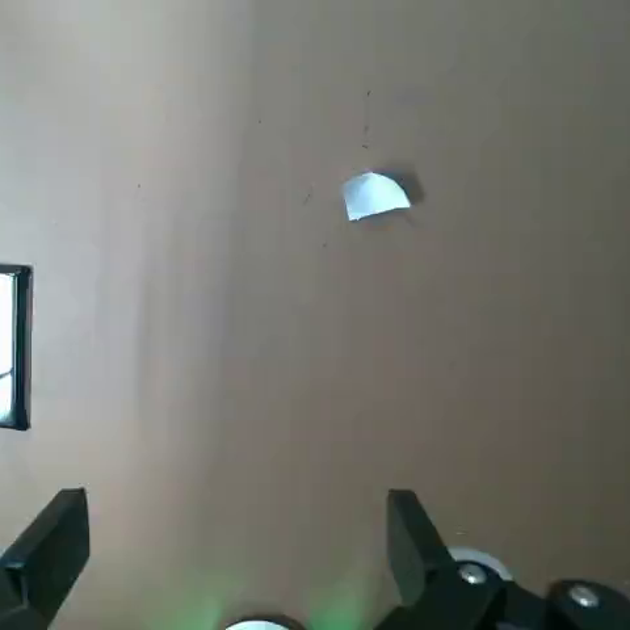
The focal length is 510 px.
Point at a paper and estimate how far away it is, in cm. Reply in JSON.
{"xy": [370, 193], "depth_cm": 56.4}
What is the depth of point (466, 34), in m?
0.539
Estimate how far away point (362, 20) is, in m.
0.541
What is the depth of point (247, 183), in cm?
57.7
